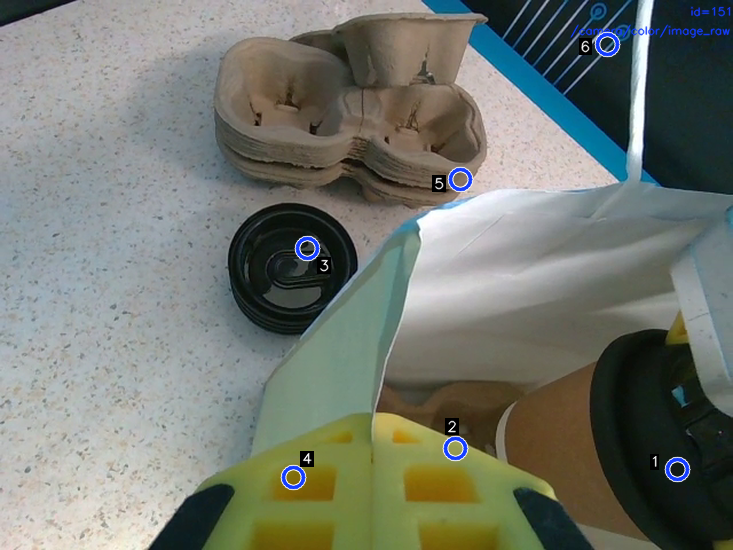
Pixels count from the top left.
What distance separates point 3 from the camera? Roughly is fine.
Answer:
approximately 34 cm
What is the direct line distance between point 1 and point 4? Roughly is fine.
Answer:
approximately 14 cm
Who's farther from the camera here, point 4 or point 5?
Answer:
point 5
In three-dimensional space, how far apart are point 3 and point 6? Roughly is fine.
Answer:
approximately 45 cm
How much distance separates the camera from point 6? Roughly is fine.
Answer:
approximately 52 cm
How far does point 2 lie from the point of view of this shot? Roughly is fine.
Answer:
approximately 7 cm
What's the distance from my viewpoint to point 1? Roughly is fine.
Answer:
approximately 15 cm
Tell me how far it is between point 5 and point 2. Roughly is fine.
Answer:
approximately 31 cm
